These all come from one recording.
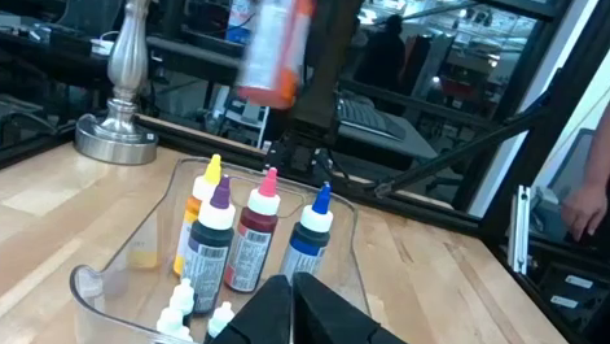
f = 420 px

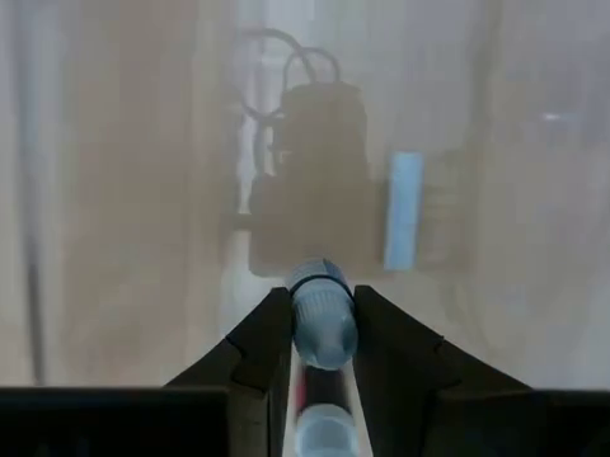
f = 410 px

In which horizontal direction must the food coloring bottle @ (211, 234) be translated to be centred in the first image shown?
right
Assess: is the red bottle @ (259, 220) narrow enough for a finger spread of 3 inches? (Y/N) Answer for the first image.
Y
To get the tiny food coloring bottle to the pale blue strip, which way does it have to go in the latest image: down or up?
up
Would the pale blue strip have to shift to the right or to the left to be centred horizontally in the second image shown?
left
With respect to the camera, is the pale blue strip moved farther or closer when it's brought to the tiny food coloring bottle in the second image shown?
closer
